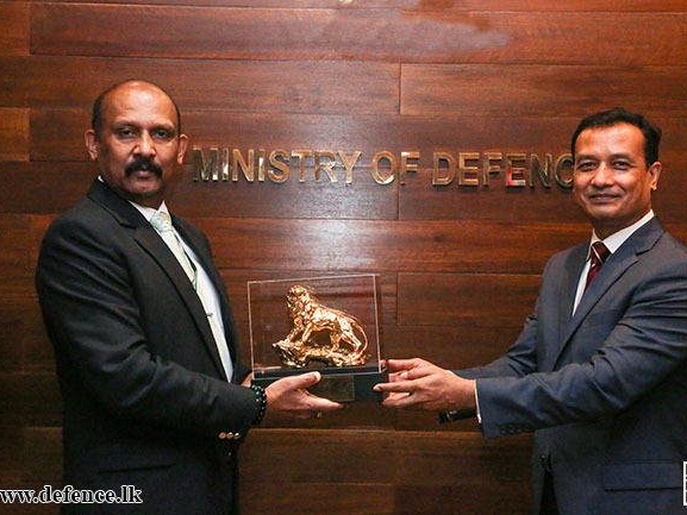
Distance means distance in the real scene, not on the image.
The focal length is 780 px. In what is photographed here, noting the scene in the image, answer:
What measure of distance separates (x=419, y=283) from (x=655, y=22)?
1.26 m

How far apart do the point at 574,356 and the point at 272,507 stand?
1.33 m

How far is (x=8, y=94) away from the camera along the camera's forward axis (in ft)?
9.25

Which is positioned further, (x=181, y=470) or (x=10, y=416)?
(x=10, y=416)

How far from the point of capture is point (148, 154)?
210 centimetres

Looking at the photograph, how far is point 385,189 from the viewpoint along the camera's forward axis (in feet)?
9.18

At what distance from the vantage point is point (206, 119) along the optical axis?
9.20 ft

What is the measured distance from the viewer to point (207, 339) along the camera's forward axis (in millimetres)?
2022

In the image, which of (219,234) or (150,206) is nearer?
(150,206)

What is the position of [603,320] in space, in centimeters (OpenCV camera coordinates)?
(69, 17, 204)

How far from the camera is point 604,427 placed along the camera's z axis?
2005 millimetres

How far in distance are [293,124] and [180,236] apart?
71 centimetres

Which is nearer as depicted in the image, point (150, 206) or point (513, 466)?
point (150, 206)

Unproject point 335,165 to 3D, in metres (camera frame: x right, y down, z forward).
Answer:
(-0.03, -0.33, 2.80)

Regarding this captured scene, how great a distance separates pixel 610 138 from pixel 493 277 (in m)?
0.79

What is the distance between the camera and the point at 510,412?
2.02m

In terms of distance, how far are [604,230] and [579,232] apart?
596mm

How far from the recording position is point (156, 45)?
9.17 feet

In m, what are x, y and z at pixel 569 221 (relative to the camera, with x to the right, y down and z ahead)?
(0.81, -0.13, 2.78)

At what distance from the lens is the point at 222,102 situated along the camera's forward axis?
9.20 feet

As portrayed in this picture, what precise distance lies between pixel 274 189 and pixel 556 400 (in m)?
1.30
